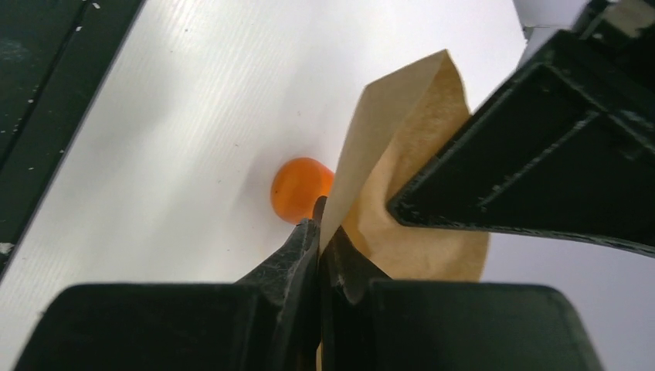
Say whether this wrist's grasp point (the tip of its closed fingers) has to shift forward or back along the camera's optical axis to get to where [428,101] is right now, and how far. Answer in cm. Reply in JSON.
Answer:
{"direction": "back", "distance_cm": 1.8}

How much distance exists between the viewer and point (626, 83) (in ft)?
0.295

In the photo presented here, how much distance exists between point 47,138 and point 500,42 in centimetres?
78.5

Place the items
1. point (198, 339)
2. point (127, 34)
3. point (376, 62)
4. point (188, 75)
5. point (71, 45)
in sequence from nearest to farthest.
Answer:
1. point (198, 339)
2. point (71, 45)
3. point (127, 34)
4. point (188, 75)
5. point (376, 62)

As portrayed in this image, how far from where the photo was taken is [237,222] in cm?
40.2

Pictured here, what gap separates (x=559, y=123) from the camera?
0.345 ft

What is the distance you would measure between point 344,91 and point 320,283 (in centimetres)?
38.8

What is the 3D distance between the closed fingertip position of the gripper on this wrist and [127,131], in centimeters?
23.9

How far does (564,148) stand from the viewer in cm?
10.6

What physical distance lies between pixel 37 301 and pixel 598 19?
41.0 centimetres

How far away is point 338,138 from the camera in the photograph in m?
0.472

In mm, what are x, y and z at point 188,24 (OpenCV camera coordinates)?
(-125, -147, 305)

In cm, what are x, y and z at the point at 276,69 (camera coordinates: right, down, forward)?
(-5.4, -12.9, 37.8)

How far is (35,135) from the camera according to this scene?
26.0 cm

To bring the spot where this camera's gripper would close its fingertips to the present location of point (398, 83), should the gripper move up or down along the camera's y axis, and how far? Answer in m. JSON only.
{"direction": "up", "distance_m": 0.057}

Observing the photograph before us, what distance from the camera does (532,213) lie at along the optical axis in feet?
0.377

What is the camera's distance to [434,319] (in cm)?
3.1

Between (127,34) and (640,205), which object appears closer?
(640,205)

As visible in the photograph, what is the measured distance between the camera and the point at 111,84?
0.280 metres

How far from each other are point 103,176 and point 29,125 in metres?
0.064

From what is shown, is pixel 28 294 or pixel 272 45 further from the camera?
pixel 272 45

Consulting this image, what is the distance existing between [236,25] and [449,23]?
0.398 metres

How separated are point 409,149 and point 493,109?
3.5 cm

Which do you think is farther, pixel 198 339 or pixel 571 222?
pixel 571 222

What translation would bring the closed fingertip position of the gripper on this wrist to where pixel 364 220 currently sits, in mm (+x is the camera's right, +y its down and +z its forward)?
(19, -3, -8)

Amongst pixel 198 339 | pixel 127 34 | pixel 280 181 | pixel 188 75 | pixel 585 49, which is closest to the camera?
pixel 198 339

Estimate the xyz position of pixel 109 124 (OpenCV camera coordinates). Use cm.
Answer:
(-18.8, -5.1, 28.7)
